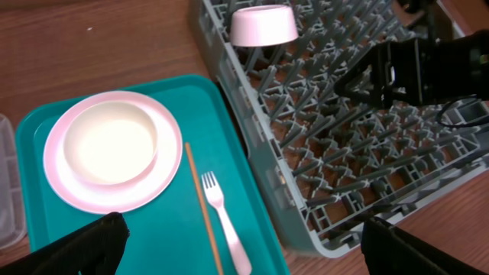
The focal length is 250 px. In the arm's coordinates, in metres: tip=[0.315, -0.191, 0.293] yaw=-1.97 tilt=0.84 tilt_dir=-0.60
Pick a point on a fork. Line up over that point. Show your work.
Fork: pixel (215, 195)
Where the gripper would land: (199, 230)
Offset right in the image ≈ 0.019 m
Offset up in the image ≈ 0.052 m
Image right, in the arm's axes = (cos(yaw), sin(yaw)) = (cos(-1.97), sin(-1.97)) = (-0.389, -0.921)
Image up, in the arm's axes = (-sin(yaw), cos(yaw)) = (0.921, -0.389)
Move = offset right × image right + offset up × image up = 0.019 × (-0.389, -0.921) + 0.052 × (0.921, -0.389) = (0.041, -0.038) m
New position = tip + move = (0.315, -0.191) + (0.041, -0.038) = (0.356, -0.229) m
Distance to move = √(0.041² + (-0.038)²) = 0.056 m
Lined up before moving (within 0.02 m)? 0.056 ≥ 0.02, so no
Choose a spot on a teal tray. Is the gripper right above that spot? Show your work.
Teal tray: pixel (169, 244)
Where the gripper would land: (199, 230)
Offset right in the image ≈ -0.041 m
Offset up in the image ≈ -0.019 m
Image right, in the arm's axes = (cos(yaw), sin(yaw)) = (cos(-1.97), sin(-1.97)) = (-0.389, -0.921)
Image up, in the arm's axes = (-sin(yaw), cos(yaw)) = (0.921, -0.389)
Move = offset right × image right + offset up × image up = -0.041 × (-0.389, -0.921) + (-0.019) × (0.921, -0.389) = (-0.002, 0.045) m
New position = tip + move = (0.315, -0.191) + (-0.002, 0.045) = (0.313, -0.146) m
Distance to move = √((-0.002)² + 0.045²) = 0.045 m
Lined up (within 0.02 m)? 0.045 ≥ 0.02, so no
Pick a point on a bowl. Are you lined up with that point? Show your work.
Bowl: pixel (109, 144)
Where the gripper would land: (199, 230)
Offset right in the image ≈ -0.143 m
Offset up in the image ≈ 0.119 m
Image right, in the arm's axes = (cos(yaw), sin(yaw)) = (cos(-1.97), sin(-1.97)) = (-0.389, -0.921)
Image up, in the arm's axes = (-sin(yaw), cos(yaw)) = (0.921, -0.389)
Move = offset right × image right + offset up × image up = -0.143 × (-0.389, -0.921) + 0.119 × (0.921, -0.389) = (0.165, 0.085) m
New position = tip + move = (0.315, -0.191) + (0.165, 0.085) = (0.480, -0.106) m
Distance to move = √(0.165² + 0.085²) = 0.186 m
Lined up (within 0.02 m)? 0.186 ≥ 0.02, so no
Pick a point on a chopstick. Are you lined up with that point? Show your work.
Chopstick: pixel (187, 144)
Where the gripper would land: (199, 230)
Offset right in the image ≈ -0.029 m
Offset up in the image ≈ 0.130 m
Image right, in the arm's axes = (cos(yaw), sin(yaw)) = (cos(-1.97), sin(-1.97)) = (-0.389, -0.921)
Image up, in the arm's axes = (-sin(yaw), cos(yaw)) = (0.921, -0.389)
Move = offset right × image right + offset up × image up = -0.029 × (-0.389, -0.921) + 0.130 × (0.921, -0.389) = (0.131, -0.024) m
New position = tip + move = (0.315, -0.191) + (0.131, -0.024) = (0.446, -0.215) m
Distance to move = √(0.131² + (-0.024)²) = 0.133 m
Lined up (within 0.02 m)? 0.133 ≥ 0.02, so no
